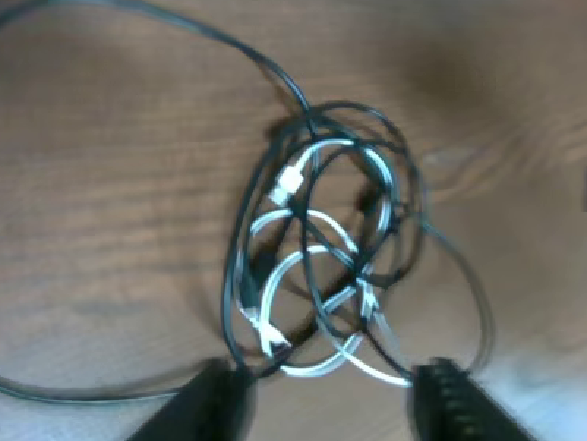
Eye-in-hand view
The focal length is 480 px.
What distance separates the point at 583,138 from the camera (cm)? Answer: 63.3 centimeters.
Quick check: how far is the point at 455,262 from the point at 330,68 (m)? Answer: 0.214 meters.
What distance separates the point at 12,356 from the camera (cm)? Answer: 24.6 centimeters.
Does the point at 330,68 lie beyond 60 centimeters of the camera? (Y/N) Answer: N.
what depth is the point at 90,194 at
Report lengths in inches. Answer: 10.9 inches.
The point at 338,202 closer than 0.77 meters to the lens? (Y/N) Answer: Y.
